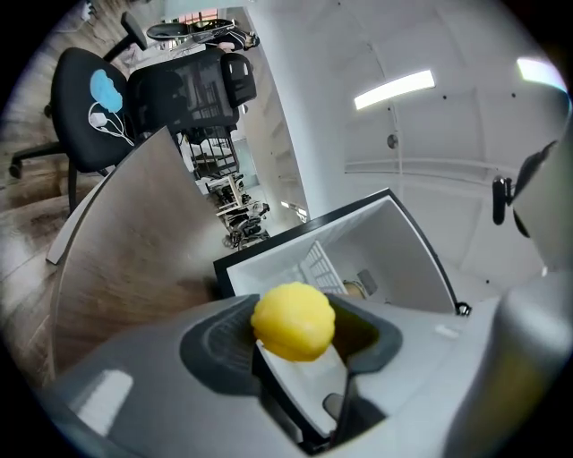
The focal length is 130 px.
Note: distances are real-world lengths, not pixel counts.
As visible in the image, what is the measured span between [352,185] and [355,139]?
112.4 centimetres

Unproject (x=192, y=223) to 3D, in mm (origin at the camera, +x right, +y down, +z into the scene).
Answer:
(-213, -14, 262)

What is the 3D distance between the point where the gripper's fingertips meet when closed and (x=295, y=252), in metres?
0.19

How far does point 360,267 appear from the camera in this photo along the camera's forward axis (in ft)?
1.46

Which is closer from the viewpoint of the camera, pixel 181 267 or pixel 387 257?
pixel 181 267

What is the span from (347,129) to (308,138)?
981 mm

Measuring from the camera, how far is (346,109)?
2.28 m

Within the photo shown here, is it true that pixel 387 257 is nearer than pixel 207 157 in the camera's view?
Yes

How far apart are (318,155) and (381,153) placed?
4.388 ft

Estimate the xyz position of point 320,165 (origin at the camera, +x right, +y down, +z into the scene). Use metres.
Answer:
(0.734, -1.475, 2.922)

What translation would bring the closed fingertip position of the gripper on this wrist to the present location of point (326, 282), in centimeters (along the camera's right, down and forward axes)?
(8.5, 7.9, 21.0)

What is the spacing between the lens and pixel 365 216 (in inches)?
13.44

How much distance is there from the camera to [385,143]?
6.439 ft

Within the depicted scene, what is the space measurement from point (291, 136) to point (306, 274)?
2864 millimetres

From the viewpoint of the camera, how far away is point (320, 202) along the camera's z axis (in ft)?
10.85

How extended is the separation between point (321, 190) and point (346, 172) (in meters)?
0.84

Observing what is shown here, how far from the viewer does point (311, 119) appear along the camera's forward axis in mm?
2399

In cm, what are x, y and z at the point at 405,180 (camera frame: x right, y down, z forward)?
(208.3, -88.7, 191.7)

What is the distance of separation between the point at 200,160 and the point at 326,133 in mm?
2719

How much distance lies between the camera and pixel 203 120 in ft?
1.81

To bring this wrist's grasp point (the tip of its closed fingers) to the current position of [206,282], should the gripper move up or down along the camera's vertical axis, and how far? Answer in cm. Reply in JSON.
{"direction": "down", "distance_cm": 4.4}

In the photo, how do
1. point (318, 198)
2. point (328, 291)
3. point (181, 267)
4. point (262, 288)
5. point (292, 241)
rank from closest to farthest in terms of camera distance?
point (181, 267) → point (292, 241) → point (328, 291) → point (262, 288) → point (318, 198)

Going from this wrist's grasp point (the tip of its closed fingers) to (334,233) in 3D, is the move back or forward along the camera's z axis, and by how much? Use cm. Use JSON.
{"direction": "forward", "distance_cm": 21.2}

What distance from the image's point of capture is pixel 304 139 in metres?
2.56

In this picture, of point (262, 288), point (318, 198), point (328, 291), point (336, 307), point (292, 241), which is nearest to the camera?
point (336, 307)

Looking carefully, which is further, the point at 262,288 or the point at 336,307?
the point at 262,288

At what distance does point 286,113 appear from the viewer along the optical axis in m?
2.21
